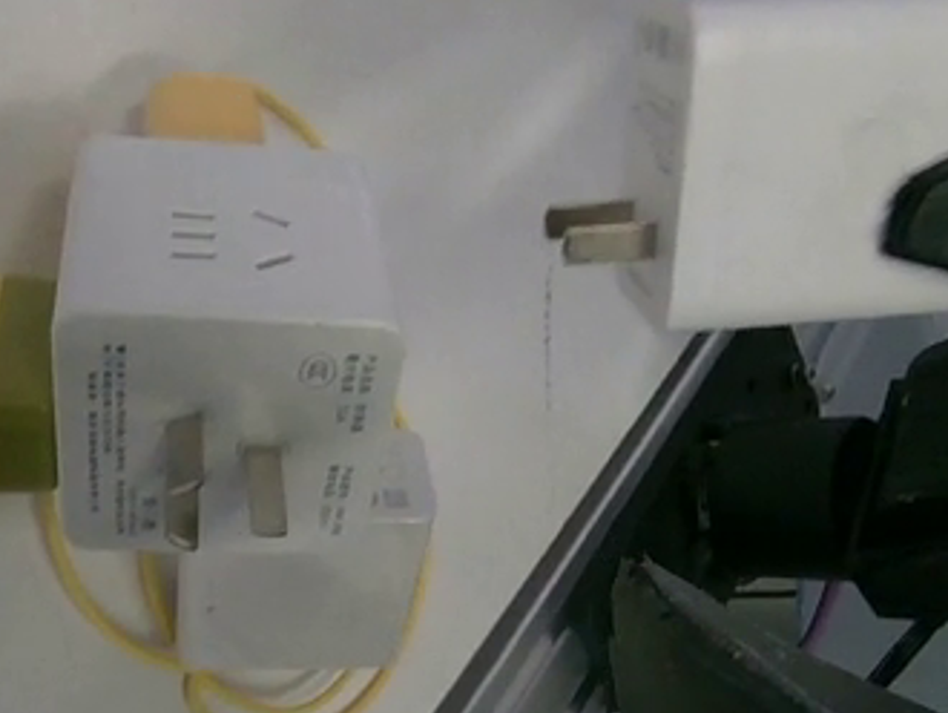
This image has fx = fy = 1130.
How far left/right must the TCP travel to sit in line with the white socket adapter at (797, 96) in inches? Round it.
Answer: right 3
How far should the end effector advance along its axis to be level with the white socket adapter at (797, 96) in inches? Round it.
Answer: 3
